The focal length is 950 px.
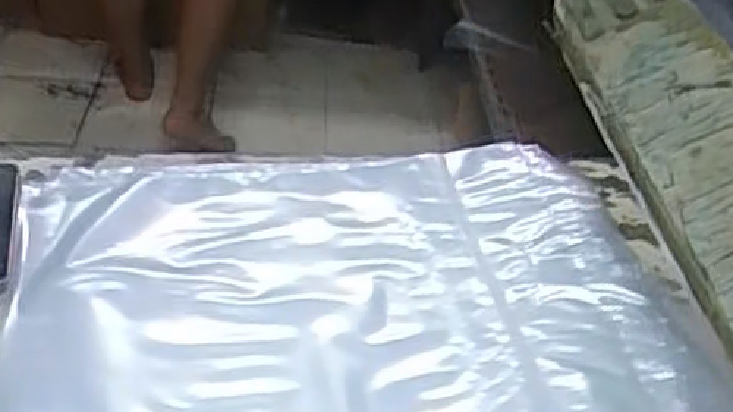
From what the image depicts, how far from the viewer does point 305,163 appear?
89.0 centimetres

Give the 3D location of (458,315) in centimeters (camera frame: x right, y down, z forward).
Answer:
(7.2, 8.7, 74.3)

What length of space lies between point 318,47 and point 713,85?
244.3 centimetres

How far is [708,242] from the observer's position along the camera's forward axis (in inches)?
8.08

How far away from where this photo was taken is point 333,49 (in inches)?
104.54

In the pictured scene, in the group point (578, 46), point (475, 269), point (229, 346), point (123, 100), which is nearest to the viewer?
point (578, 46)

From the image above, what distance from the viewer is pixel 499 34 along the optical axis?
197.7 cm

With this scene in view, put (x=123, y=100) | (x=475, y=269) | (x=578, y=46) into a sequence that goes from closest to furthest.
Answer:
(x=578, y=46) < (x=475, y=269) < (x=123, y=100)

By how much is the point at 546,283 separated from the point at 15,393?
40.6 cm

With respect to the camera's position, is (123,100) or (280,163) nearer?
(280,163)

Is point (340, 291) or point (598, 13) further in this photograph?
point (340, 291)

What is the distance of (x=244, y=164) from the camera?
2.870 ft

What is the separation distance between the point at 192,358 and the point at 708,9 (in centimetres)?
85.4

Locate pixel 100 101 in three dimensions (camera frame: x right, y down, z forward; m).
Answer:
(-0.660, -0.259, 2.363)

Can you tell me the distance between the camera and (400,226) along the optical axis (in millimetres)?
823

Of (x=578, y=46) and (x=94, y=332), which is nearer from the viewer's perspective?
(x=578, y=46)

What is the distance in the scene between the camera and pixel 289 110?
2426 millimetres

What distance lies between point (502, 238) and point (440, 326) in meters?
0.108

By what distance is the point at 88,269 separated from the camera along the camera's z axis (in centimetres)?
75.4

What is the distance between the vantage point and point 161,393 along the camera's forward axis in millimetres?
669

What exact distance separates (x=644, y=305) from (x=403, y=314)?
0.639ft

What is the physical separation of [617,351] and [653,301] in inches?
3.58

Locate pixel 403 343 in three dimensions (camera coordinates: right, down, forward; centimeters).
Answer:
(2.9, 10.5, 71.7)
